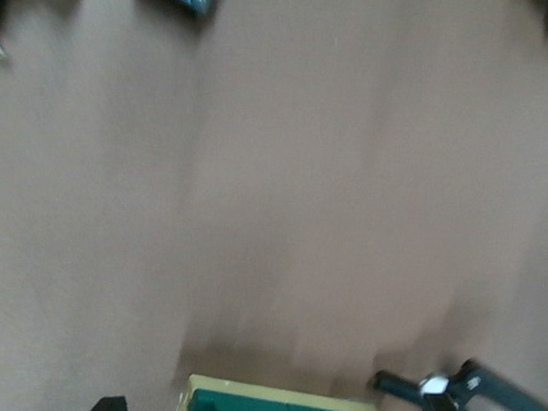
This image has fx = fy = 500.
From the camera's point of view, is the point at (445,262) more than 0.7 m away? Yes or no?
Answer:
No
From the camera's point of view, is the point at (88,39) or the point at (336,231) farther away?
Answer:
My answer is the point at (336,231).
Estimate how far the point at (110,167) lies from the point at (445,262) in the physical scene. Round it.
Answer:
Roughly 0.20 m in a straight line.
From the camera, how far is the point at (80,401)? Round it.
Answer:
Looks like 0.26 m.
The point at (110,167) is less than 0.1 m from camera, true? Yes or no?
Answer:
No
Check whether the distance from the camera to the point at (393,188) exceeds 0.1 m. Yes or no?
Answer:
Yes
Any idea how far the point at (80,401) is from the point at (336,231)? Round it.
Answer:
About 0.16 m apart.
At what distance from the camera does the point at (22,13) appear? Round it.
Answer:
Maybe 0.22 m.
